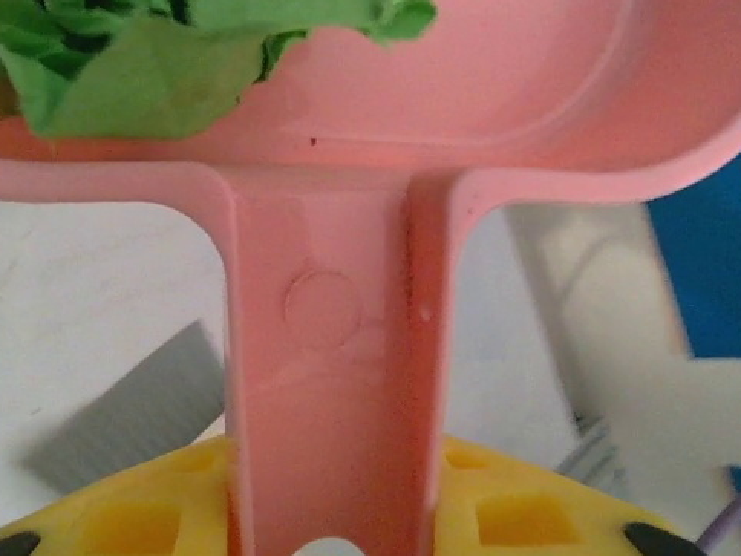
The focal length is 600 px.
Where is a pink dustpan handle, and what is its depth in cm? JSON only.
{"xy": [339, 256], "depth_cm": 6.8}
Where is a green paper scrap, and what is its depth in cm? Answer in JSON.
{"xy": [100, 3], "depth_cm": 8.8}
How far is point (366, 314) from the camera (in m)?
0.070
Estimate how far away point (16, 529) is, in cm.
6.7
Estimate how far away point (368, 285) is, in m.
0.069
